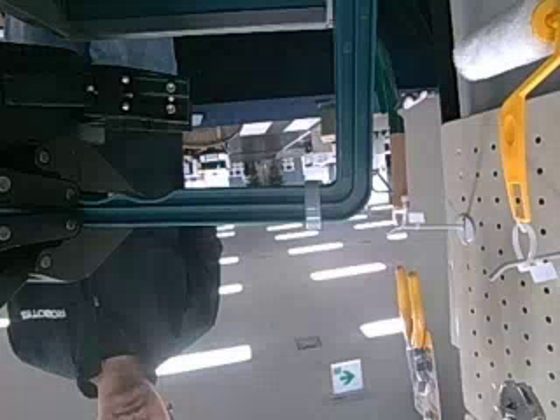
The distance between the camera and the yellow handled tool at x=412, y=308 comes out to 45.3cm.
